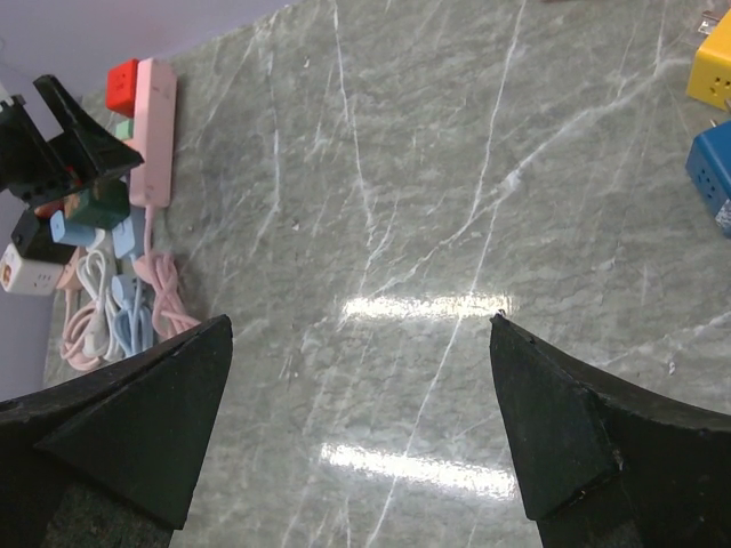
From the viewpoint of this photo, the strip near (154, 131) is 59 cm away.
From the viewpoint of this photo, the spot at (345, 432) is 43 cm away.
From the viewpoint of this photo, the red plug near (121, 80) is 61 cm away.
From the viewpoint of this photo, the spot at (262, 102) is 55 cm away.
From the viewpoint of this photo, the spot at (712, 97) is 31 cm away.
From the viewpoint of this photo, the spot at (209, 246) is 56 cm away.
